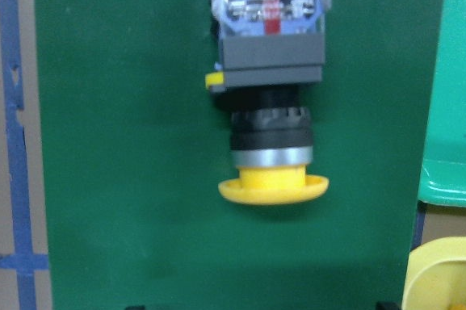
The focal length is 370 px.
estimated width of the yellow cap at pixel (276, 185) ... 1.3 cm
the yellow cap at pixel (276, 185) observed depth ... 12.9 cm
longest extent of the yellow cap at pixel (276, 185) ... 4.1 cm
